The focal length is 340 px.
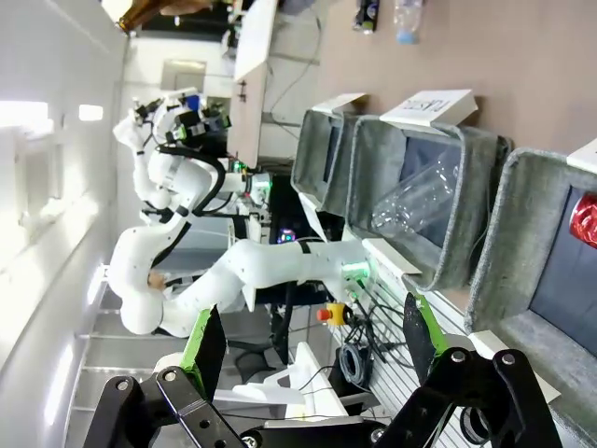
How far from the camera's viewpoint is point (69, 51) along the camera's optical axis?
8.698ft

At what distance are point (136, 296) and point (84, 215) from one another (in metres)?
3.723

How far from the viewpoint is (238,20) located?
4.416 m

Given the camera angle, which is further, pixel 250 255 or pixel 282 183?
pixel 282 183

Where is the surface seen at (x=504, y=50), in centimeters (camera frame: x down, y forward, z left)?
(-25.6, 37.5, -29.2)

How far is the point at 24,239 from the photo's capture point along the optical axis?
212.3 cm

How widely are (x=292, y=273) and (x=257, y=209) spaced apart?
1364 millimetres

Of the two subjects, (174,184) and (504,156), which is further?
(174,184)

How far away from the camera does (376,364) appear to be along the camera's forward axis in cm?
93.6

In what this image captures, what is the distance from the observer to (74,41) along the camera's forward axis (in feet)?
8.888

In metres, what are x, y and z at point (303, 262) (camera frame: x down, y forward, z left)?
(0.090, 0.947, -0.012)

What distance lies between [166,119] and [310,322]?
8.715 ft

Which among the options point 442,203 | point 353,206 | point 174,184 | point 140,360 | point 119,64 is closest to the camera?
point 442,203

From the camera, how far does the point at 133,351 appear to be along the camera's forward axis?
11.606ft

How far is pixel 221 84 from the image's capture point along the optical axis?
508.5cm

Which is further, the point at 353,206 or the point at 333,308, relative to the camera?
the point at 333,308

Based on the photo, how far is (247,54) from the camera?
6.901ft

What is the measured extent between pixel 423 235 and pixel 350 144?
0.789 feet

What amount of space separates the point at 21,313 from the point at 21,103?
5.438 feet

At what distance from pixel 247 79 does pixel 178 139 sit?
5.094 feet

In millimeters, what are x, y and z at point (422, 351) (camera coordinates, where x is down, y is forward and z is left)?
(46, 118, -47)

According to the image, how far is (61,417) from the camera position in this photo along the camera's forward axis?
2307 millimetres

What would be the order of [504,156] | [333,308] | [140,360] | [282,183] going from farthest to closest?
1. [140,360]
2. [282,183]
3. [333,308]
4. [504,156]
